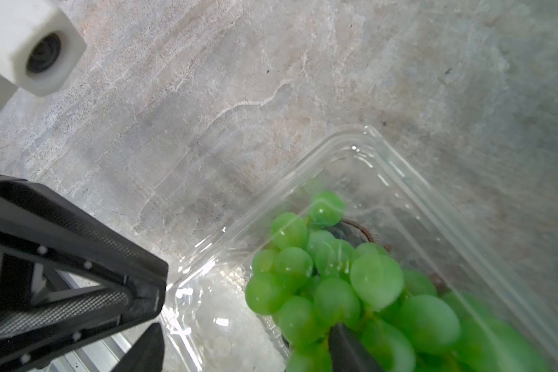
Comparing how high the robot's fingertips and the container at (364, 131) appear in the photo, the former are lower.
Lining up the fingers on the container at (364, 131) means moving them 69 millimeters to the right and 46 millimeters up.
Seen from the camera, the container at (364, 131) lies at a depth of 169 millimeters.
